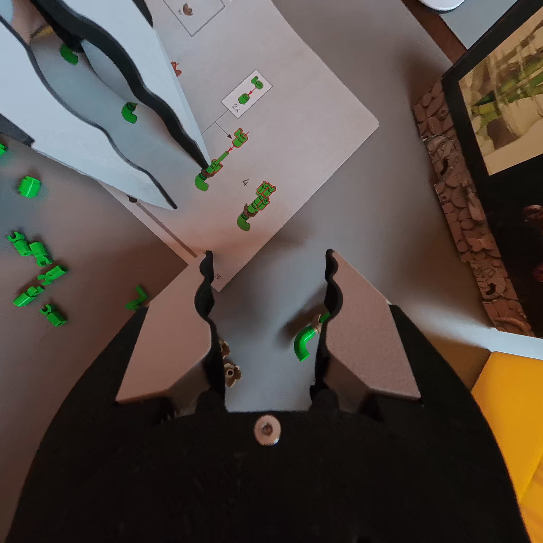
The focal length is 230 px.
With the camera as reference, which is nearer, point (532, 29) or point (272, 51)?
point (532, 29)

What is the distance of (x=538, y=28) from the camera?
0.360ft

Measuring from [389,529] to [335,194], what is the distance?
167 millimetres

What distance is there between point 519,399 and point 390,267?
11.3 cm

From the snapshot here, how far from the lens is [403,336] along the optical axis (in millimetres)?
77

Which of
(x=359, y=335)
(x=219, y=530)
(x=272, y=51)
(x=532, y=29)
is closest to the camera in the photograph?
(x=219, y=530)

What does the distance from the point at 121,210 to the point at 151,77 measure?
7.6 cm

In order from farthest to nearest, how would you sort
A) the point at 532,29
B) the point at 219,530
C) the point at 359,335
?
the point at 532,29
the point at 359,335
the point at 219,530

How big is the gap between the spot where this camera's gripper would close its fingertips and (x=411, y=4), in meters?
0.23

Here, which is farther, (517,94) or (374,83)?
(374,83)

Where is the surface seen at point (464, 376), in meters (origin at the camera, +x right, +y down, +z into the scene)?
(0.151, 0.082, 0.178)

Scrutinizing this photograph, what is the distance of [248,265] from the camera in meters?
0.16

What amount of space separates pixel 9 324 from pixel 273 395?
0.547ft

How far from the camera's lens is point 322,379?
2.99 inches

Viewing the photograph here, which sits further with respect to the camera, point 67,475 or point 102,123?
point 102,123

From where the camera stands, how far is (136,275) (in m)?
0.15

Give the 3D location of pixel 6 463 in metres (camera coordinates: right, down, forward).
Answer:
(-0.153, 0.111, 0.132)

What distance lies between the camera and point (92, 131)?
10.1cm

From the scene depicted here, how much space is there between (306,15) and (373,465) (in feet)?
0.86

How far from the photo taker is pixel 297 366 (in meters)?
0.16

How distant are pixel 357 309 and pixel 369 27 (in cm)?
22.7

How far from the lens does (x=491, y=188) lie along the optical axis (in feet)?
0.48

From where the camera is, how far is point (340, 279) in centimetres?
10.5

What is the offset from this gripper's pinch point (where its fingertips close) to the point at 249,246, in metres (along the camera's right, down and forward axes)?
(-0.013, -0.004, 0.005)

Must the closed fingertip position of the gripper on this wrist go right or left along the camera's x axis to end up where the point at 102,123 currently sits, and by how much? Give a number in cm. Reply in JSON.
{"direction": "left", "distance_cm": 10.7}

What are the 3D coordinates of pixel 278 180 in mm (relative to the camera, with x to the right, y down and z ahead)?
(5, -65, 163)

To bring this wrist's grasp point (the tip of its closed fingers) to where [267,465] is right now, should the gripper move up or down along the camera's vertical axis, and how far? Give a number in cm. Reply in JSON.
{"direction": "down", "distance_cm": 5.2}
